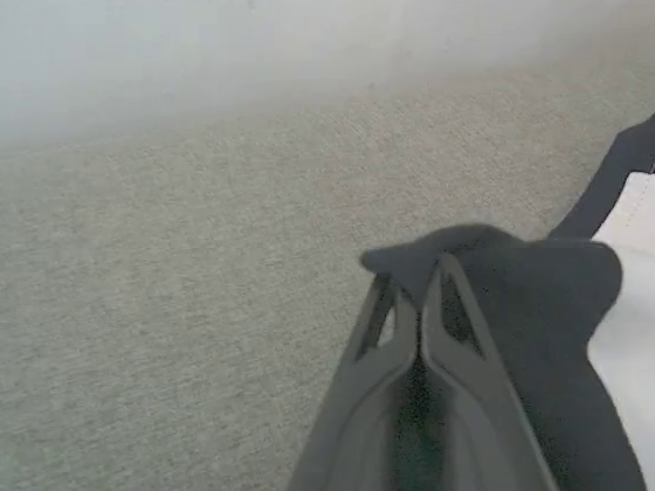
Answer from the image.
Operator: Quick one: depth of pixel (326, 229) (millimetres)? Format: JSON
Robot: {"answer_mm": 238}
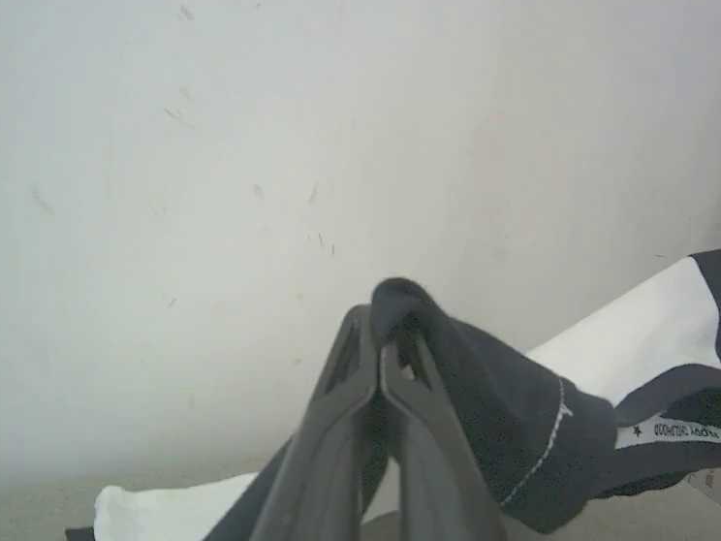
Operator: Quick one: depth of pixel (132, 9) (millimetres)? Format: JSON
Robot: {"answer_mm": 410}
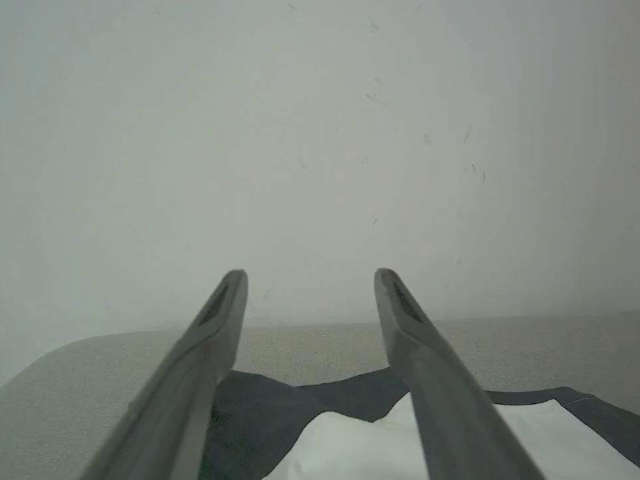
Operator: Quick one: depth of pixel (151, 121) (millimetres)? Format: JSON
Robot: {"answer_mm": 491}
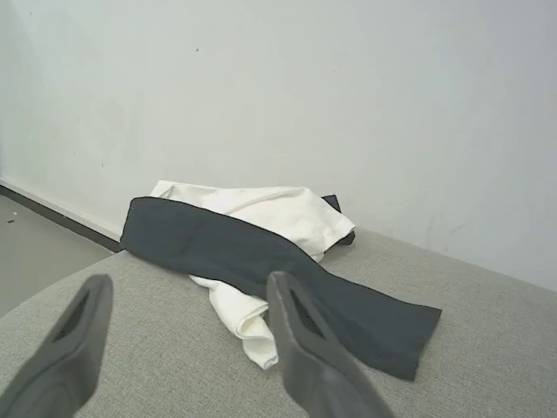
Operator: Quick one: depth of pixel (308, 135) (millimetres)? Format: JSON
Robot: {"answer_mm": 756}
